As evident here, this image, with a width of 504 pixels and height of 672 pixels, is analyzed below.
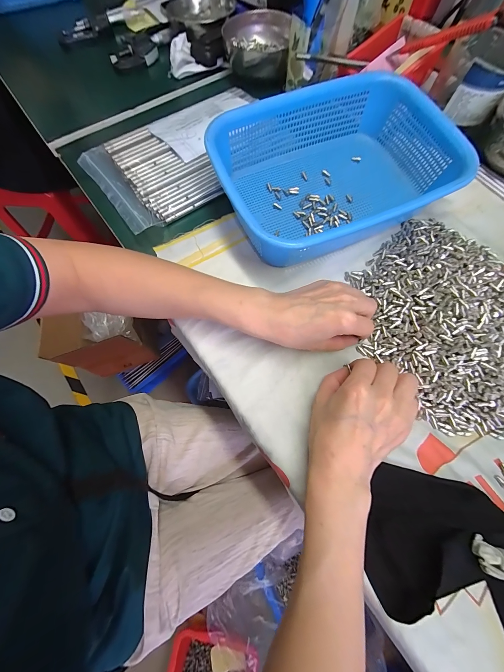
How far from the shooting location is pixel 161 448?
410 millimetres

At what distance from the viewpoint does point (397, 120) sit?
0.35 m

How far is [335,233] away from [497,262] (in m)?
0.23

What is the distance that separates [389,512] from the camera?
22.5 cm

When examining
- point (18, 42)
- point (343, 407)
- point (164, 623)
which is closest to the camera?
point (343, 407)

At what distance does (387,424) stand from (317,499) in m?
0.08

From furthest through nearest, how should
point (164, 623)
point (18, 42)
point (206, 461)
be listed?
point (18, 42)
point (206, 461)
point (164, 623)

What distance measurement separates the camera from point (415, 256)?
0.31 meters

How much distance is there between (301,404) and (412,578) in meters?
0.15

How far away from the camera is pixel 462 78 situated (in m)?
0.34

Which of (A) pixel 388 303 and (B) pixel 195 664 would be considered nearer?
(A) pixel 388 303

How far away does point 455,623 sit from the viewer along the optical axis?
0.666ft

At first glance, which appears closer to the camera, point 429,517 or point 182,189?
point 429,517

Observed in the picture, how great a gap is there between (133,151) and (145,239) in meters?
0.15

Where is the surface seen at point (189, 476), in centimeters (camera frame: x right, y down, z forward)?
(-10.5, 23.6, 42.7)

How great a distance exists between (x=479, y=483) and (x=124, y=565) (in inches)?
16.02

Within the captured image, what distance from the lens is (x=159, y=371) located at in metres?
0.95

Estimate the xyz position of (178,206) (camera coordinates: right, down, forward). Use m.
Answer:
(-0.102, -0.179, 0.351)

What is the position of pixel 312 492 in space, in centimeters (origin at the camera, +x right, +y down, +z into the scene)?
(4.9, 12.6, 20.6)

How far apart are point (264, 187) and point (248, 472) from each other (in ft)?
1.57

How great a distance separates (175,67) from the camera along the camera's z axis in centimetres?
45.5

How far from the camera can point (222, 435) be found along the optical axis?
0.46m
